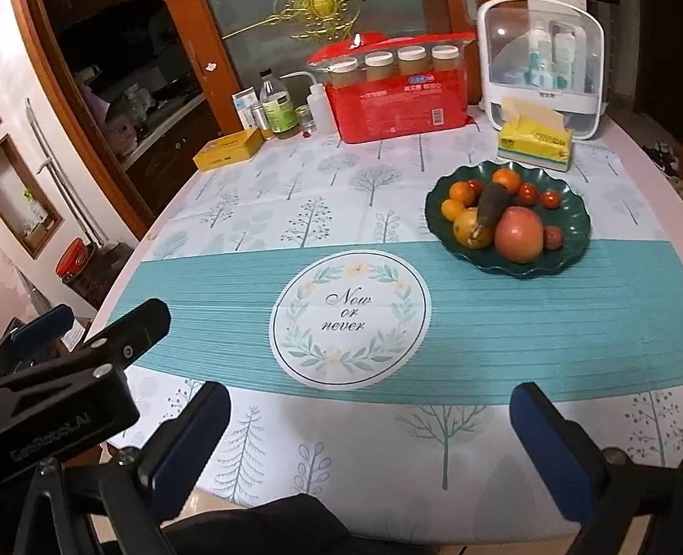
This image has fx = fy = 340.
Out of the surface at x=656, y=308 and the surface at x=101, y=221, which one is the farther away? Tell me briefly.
The more distant is the surface at x=101, y=221.

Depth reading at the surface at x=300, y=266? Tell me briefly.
Somewhere near 48.0 centimeters.

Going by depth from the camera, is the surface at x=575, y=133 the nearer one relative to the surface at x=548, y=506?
No.

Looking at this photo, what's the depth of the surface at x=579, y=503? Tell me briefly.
Around 5.5 centimeters.

